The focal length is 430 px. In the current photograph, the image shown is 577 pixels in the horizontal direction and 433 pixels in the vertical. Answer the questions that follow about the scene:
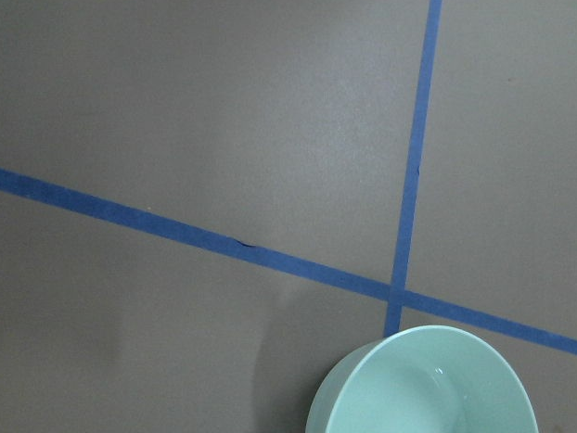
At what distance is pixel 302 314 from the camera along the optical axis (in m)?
0.232

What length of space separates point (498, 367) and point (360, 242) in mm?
96

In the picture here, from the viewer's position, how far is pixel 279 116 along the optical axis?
0.253 metres

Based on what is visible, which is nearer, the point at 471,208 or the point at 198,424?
the point at 198,424

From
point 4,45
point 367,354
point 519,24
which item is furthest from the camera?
point 519,24

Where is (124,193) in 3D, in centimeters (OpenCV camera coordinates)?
(-8.2, -1.2, 21.4)

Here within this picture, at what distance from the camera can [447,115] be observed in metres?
0.297

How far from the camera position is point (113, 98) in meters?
0.222

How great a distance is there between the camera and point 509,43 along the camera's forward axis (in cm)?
33.4

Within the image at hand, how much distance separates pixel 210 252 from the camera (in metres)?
0.223

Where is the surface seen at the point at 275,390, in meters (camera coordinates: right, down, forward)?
(-0.006, 0.089, 0.219)

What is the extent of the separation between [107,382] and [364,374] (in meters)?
0.128

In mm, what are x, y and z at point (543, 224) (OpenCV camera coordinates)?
(181, 6, 307)

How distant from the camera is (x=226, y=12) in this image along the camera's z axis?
10.03 inches

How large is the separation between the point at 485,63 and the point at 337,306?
21.8 cm

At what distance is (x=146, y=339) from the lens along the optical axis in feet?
0.669

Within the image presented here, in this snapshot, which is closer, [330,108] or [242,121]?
[242,121]

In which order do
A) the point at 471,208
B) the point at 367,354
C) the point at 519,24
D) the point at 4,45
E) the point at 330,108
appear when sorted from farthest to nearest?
1. the point at 519,24
2. the point at 471,208
3. the point at 330,108
4. the point at 4,45
5. the point at 367,354

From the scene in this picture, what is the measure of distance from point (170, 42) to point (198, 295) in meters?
0.140

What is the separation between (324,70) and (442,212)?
118 mm

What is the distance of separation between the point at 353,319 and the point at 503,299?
0.361ft

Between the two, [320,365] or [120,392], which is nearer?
[120,392]

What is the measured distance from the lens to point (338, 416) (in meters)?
0.221
